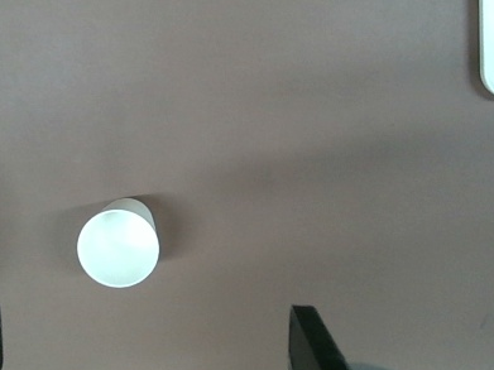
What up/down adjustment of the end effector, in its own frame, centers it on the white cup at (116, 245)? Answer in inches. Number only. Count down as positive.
2.3
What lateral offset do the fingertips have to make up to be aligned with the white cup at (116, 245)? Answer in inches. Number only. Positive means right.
-1.8
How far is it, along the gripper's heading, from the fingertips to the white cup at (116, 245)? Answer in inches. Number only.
11.9
